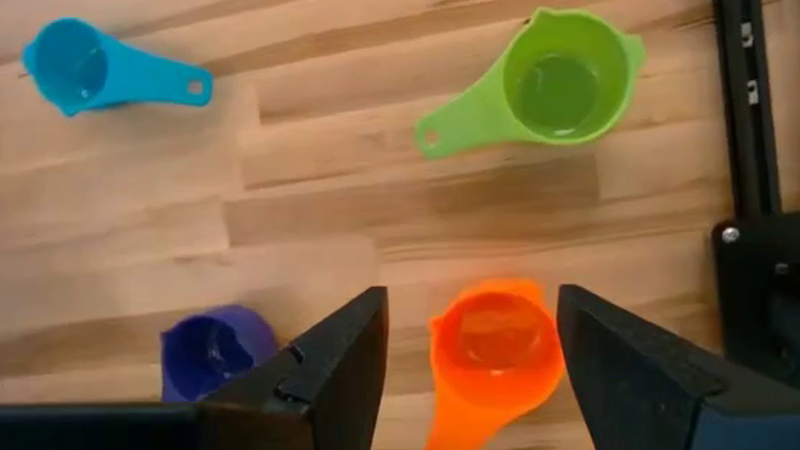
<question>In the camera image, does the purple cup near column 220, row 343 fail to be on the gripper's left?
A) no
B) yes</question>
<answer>A)</answer>
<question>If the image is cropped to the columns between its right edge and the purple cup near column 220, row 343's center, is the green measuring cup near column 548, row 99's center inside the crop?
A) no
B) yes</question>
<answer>B)</answer>
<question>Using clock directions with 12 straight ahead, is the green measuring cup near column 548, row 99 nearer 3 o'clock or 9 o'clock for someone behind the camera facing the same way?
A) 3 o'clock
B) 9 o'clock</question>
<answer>A)</answer>
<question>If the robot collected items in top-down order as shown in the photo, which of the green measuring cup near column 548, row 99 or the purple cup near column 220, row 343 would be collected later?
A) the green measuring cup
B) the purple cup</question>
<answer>B)</answer>
